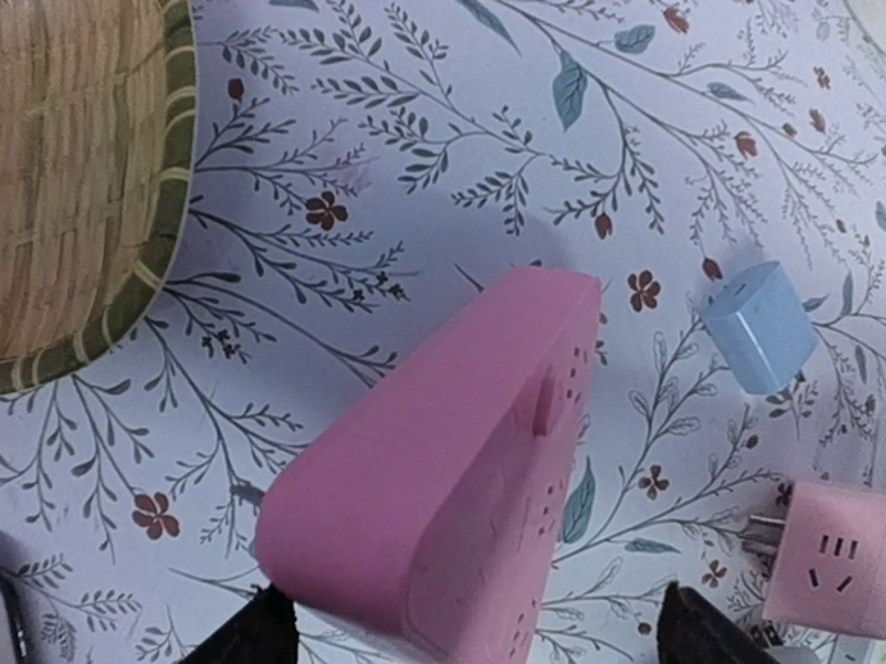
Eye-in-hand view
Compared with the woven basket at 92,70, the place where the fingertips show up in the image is lower.
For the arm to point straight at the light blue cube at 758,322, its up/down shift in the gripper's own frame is 0.018 m up.
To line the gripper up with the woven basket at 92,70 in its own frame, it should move 0.147 m left and 0.124 m up.
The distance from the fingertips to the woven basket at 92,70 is 0.222 m.
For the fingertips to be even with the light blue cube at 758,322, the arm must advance 0.113 m.
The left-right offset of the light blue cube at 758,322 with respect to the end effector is 0.112 m right.
